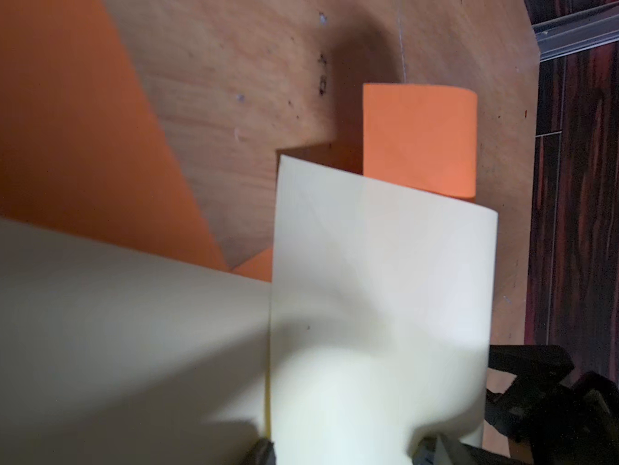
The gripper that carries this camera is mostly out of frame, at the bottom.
What's the approach distance from the fingertips to the orange paper located at (421, 121)? A rough figure will do. about 5 cm
What's the approach distance from the fingertips to the cream sheet located at (381, 296)? A rough figure will do. about 3 cm
does the gripper's pointing line pass within 5.1 cm of the orange paper located at (421, 121)
Yes or no? no
vertical distance from gripper axis to the cream sheet located at (381, 296) (gripper frame)? A rough figure will do. 4 cm up
Would a move to the left bring the gripper in line with the cream sheet located at (381, 296)? Yes or no? no
